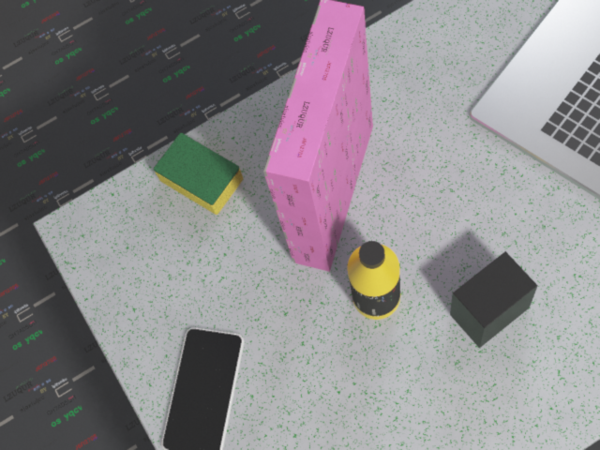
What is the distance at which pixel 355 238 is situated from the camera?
4.383 feet

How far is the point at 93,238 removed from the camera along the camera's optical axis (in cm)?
137.5

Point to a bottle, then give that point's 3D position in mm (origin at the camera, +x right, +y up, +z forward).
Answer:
(374, 280), at (87, -65, 1173)

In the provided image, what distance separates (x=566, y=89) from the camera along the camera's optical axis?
1371 mm

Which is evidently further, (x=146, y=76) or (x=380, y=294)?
(x=146, y=76)

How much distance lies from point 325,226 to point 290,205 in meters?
0.092

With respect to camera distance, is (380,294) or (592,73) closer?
(380,294)

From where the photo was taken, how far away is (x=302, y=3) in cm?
222.9

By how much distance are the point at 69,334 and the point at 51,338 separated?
0.039 meters

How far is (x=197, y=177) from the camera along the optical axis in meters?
1.348

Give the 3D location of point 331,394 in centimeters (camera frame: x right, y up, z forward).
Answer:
(4.0, -21.3, 126.3)

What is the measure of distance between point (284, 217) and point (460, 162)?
310 mm

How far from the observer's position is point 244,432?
125.7 cm

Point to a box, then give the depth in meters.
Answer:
(322, 135), 1.067 meters

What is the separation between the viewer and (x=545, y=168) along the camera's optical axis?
1345 mm

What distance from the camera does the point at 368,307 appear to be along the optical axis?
1.244 meters

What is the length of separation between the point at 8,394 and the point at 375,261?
1.093m

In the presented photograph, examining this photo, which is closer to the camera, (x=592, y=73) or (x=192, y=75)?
(x=592, y=73)

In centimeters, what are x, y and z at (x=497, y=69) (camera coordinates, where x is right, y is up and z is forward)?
(27.6, 21.7, 140.6)
